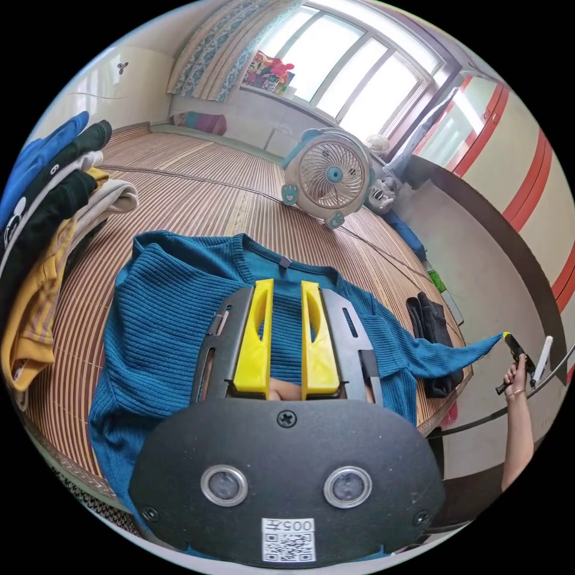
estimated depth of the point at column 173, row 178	36.1cm
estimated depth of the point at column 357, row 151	41.5cm
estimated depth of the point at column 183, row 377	14.3cm
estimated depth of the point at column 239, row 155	74.5cm
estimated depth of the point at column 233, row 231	32.2cm
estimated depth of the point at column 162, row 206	27.6cm
